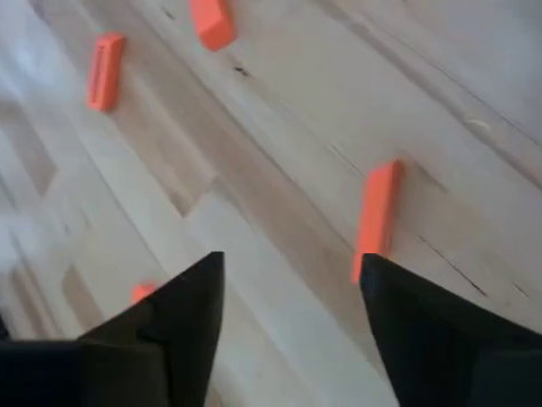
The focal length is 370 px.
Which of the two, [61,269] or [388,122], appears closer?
[388,122]

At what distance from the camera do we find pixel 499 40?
153mm

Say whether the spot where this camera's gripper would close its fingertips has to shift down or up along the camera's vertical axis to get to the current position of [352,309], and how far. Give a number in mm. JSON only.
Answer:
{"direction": "down", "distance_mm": 37}

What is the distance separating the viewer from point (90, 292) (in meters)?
0.324

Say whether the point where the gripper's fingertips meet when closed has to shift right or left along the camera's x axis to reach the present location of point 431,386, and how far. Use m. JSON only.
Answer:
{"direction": "right", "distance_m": 0.024}

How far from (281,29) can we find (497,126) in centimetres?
12.1

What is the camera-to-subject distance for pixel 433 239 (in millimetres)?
172

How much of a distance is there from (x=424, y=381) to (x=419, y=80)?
0.138 m

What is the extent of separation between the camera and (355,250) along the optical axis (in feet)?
0.629

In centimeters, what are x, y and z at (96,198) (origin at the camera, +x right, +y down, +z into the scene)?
(-15.0, -0.4, 30.9)

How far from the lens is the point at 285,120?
0.208 meters

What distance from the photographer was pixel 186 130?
0.815ft

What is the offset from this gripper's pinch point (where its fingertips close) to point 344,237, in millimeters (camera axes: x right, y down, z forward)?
(32, -1, 85)

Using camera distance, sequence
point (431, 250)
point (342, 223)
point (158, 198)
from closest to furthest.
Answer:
1. point (431, 250)
2. point (342, 223)
3. point (158, 198)

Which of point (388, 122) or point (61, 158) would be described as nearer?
point (388, 122)

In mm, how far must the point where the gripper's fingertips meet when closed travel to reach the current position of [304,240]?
99

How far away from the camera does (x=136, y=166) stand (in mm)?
279

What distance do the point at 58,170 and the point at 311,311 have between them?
27.5 cm

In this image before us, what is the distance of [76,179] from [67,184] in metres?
0.016

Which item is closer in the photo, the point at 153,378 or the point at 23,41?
the point at 153,378

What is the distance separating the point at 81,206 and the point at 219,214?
16.0cm

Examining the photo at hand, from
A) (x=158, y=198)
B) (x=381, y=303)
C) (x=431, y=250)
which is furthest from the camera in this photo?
(x=158, y=198)

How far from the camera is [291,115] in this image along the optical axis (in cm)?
20.6

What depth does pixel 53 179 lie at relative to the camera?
13.54 inches

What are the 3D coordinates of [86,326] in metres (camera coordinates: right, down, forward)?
(-0.171, 0.113, 0.331)

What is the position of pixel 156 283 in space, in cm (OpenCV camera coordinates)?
(-8.7, 6.1, 27.6)

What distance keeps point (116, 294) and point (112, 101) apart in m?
0.159
